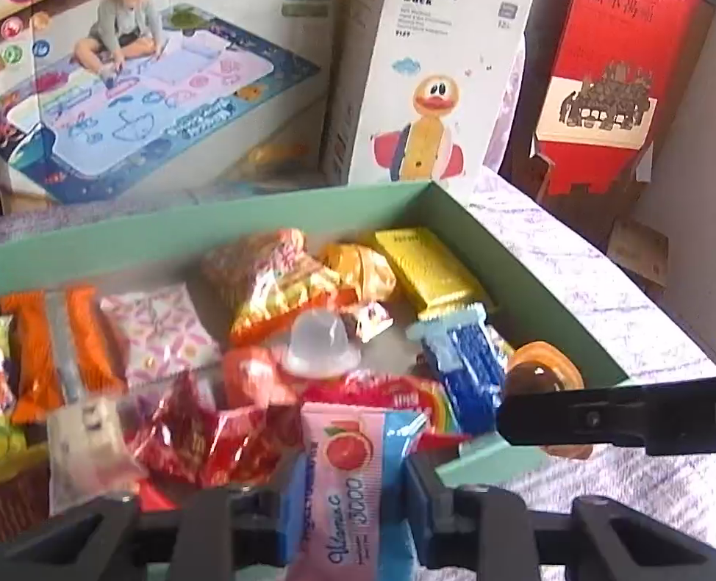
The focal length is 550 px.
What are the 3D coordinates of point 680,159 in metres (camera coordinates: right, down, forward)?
(0.852, -0.364, 1.240)

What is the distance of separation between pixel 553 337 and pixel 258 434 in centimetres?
21.2

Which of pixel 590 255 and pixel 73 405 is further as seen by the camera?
pixel 590 255

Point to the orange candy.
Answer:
(542, 371)

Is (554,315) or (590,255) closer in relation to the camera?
(554,315)

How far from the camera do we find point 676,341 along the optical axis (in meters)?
0.47

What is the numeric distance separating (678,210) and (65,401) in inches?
57.52

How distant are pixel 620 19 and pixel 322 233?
2.624ft

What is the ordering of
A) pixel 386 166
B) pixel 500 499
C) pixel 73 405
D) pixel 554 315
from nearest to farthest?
1. pixel 500 499
2. pixel 73 405
3. pixel 554 315
4. pixel 386 166

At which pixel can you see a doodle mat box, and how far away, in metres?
[141, 73], 0.398 metres

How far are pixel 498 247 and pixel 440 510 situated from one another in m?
0.32

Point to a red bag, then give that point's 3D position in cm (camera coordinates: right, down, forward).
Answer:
(619, 59), at (50.0, -45.3, 89.9)

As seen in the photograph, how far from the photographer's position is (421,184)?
1.463 feet

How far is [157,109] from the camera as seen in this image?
425 mm

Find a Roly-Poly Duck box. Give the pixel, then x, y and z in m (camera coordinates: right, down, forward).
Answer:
(431,66), at (0.063, -0.191, 0.434)

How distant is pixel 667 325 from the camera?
49.0 centimetres

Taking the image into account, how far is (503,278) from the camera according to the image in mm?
395

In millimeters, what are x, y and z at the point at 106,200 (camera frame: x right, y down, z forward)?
(-225, -84, 451)

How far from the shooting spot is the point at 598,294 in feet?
1.58

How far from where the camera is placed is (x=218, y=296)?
368mm

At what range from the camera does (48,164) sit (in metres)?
0.40
